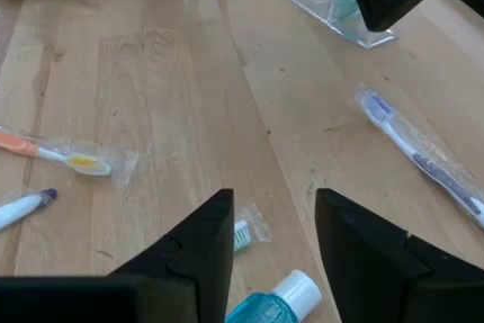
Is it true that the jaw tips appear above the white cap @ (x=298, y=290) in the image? yes
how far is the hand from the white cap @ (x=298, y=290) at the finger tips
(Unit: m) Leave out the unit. 0.113
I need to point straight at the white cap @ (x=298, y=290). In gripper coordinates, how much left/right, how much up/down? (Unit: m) right 0.021, then down 0.092
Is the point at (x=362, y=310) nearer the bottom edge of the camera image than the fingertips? yes
